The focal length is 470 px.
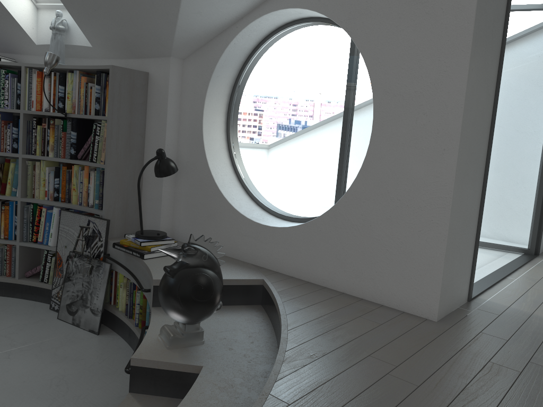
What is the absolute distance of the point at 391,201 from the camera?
2677mm

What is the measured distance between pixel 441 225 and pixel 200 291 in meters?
1.30

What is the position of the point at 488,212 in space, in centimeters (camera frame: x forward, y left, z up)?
(2472, -1139, -123)

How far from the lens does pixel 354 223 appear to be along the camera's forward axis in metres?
2.83

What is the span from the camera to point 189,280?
2.29 meters

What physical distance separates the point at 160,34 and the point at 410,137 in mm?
1998

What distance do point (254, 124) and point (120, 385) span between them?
30899 mm

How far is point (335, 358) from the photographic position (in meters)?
1.99

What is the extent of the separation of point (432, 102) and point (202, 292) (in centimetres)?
156

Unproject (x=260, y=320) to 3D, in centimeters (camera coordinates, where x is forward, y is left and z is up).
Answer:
(279, 6, -78)

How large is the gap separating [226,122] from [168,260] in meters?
1.25

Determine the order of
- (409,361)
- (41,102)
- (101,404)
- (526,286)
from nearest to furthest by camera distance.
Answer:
(409,361) < (101,404) < (526,286) < (41,102)

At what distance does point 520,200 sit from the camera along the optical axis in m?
24.2

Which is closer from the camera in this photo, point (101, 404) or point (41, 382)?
point (101, 404)

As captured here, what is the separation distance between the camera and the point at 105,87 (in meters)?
3.73

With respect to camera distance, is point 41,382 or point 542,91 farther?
point 542,91

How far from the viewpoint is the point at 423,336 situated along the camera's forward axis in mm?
2308

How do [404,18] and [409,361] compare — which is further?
[404,18]

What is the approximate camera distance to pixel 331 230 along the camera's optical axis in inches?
116

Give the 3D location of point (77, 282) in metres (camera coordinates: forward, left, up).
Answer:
(3.75, 1.55, -0.74)

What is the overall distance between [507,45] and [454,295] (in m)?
25.1

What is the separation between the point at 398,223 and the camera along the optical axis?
2652mm

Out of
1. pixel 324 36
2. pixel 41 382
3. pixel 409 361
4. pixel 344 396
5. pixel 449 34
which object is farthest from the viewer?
pixel 324 36
